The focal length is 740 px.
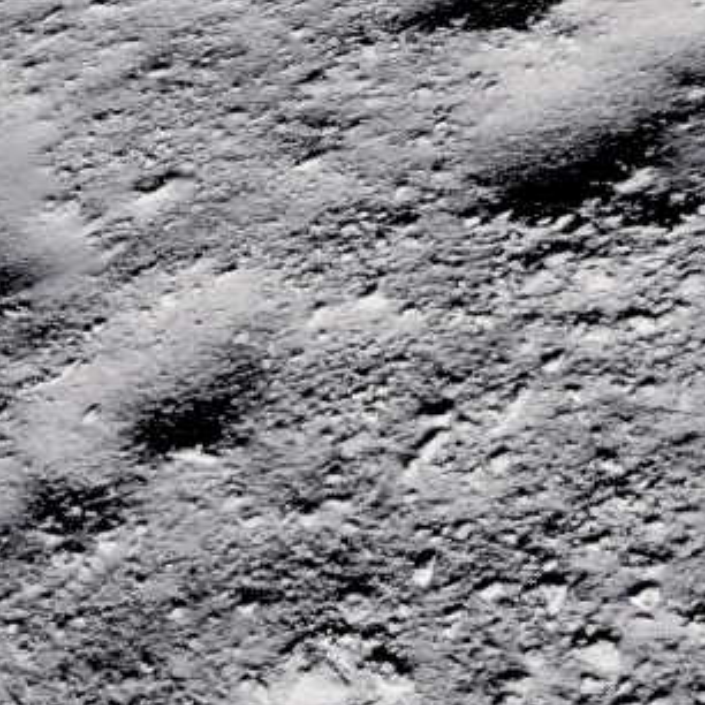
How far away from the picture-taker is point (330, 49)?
3.09 m

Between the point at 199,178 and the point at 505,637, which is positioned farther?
the point at 199,178

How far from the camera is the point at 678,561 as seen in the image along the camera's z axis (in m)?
1.50

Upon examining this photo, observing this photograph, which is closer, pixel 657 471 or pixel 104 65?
pixel 657 471

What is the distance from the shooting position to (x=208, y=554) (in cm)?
176

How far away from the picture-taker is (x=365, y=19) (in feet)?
10.4

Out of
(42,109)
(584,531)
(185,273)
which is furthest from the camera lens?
(42,109)

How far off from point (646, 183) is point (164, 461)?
1.59 metres

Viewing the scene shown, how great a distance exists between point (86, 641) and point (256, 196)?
155 centimetres

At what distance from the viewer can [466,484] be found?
5.66 ft

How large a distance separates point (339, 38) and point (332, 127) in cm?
59

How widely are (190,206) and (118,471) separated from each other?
3.52 ft

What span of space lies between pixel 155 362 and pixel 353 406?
2.14 feet

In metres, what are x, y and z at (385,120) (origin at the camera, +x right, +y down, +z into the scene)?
(0.11, -0.81, 2.71)

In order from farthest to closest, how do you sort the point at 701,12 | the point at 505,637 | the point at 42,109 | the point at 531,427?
the point at 42,109, the point at 701,12, the point at 531,427, the point at 505,637

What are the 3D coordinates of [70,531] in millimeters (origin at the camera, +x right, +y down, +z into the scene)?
(-749, 477, 1884)

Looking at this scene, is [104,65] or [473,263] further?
[104,65]

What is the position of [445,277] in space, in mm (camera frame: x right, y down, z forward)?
(264, -205, 2166)

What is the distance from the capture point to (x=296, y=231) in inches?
95.8

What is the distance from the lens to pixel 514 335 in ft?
6.52

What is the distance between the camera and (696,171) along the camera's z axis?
221cm

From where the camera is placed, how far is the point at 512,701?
1.39 meters

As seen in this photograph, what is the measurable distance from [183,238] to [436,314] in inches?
38.2
